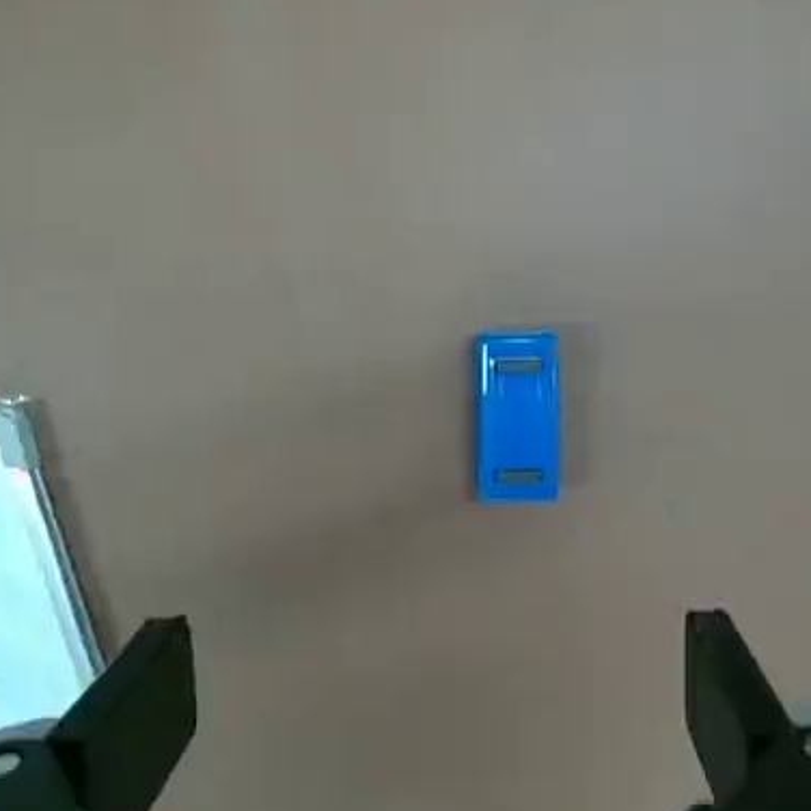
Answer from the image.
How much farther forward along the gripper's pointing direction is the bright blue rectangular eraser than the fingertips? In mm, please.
I'd say 367 millimeters.
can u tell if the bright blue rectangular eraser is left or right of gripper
Right, as far as I can tell.
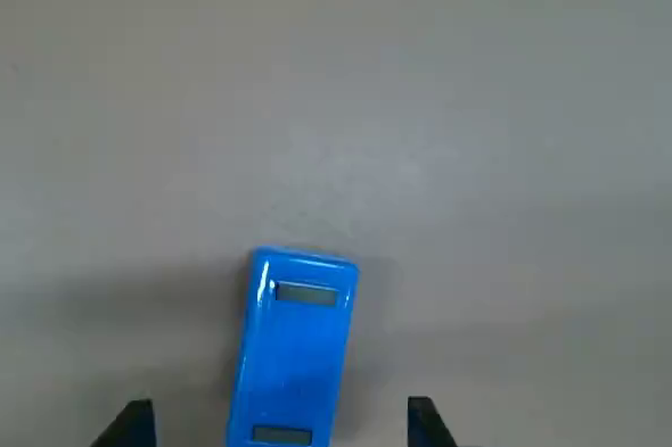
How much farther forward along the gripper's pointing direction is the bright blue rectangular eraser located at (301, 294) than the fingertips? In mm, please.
I'd say 60 millimeters.
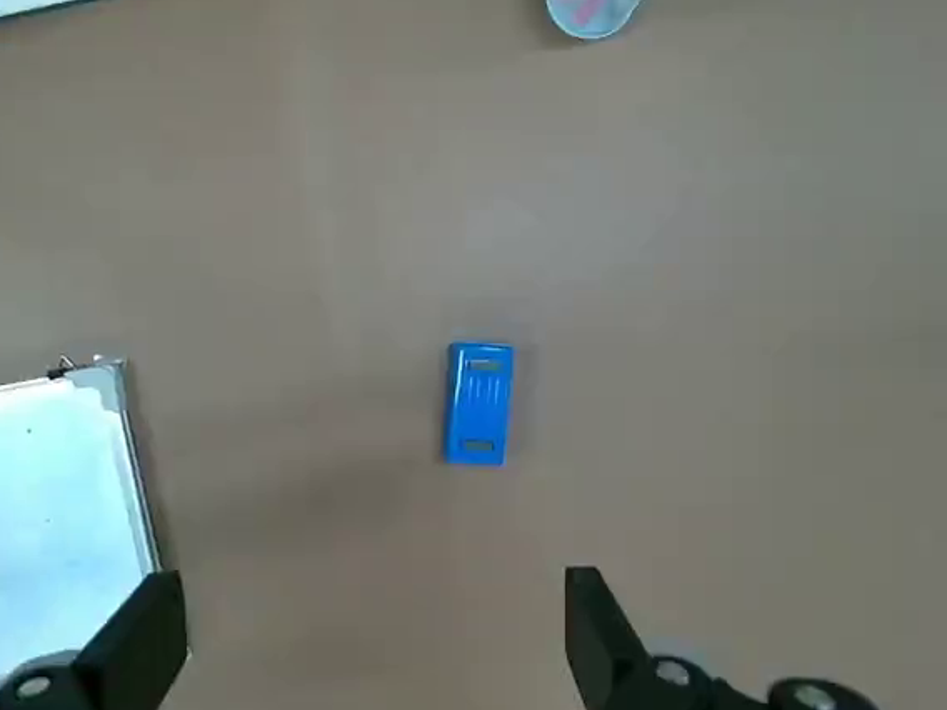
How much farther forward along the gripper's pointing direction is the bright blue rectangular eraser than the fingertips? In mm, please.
I'd say 409 millimeters.
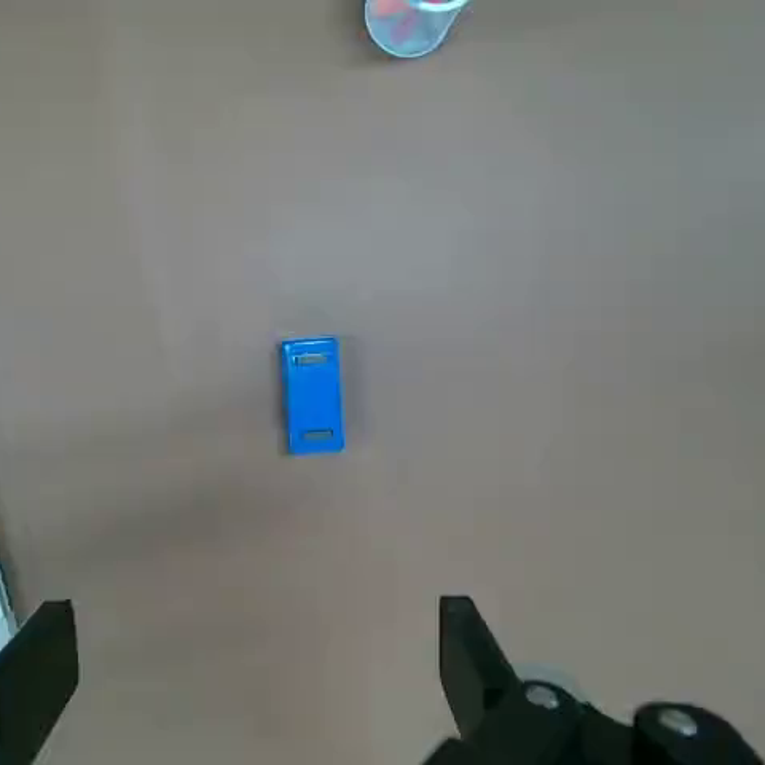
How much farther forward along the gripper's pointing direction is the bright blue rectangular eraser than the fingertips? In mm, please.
I'd say 417 millimeters.
